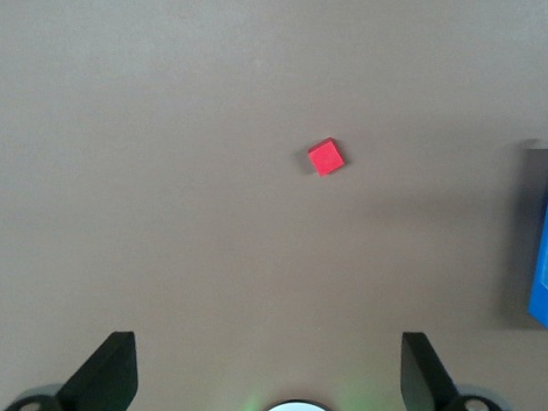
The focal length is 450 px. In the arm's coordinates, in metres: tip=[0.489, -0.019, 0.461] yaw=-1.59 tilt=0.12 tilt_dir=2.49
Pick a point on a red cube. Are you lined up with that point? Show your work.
Red cube: pixel (326, 160)
Going straight down, the gripper lands at: (314, 175)
Offset right in the picture ≈ 0.016 m
Offset up in the picture ≈ 0.022 m
Picture right, in the arm's axes = (cos(yaw), sin(yaw)) = (cos(-1.59), sin(-1.59)) = (-0.019, -1.000)
Picture up, in the arm's axes = (-sin(yaw), cos(yaw)) = (1.000, -0.019)
Move = offset right * picture right + offset up * picture up = 0.016 * (-0.019, -1.000) + 0.022 * (1.000, -0.019) = (0.022, -0.016) m
Target = tip + move = (0.489, -0.019) + (0.022, -0.016) = (0.511, -0.035) m
Length of the move = sqrt(0.022^2 + (-0.016)^2) = 0.027 m
Lined up (within 0.02 m)? 0.027 >= 0.02, so no
